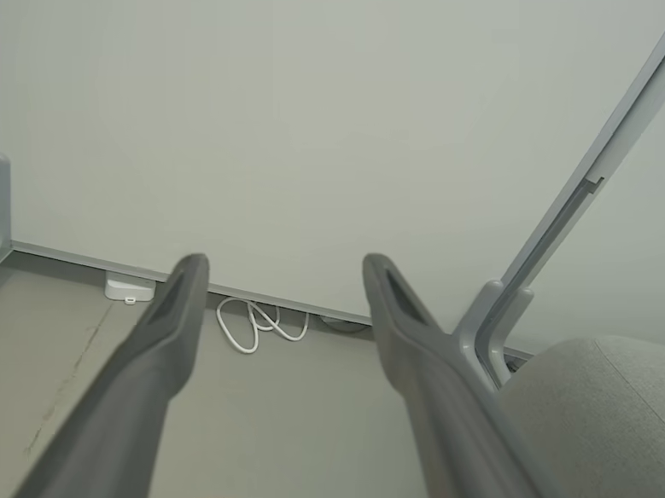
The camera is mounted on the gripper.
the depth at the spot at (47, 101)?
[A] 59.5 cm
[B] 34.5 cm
[A] 59.5 cm
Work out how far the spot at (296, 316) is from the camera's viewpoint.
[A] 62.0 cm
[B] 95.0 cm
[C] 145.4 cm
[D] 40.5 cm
[B] 95.0 cm
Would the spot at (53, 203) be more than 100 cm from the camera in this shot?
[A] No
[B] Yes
[A] No
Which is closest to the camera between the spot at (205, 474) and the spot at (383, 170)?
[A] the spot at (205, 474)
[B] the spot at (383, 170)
[A] the spot at (205, 474)
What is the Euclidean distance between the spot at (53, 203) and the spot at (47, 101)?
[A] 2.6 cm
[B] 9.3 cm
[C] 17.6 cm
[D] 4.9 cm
[C] 17.6 cm
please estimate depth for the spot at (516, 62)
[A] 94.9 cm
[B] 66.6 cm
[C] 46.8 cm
[B] 66.6 cm
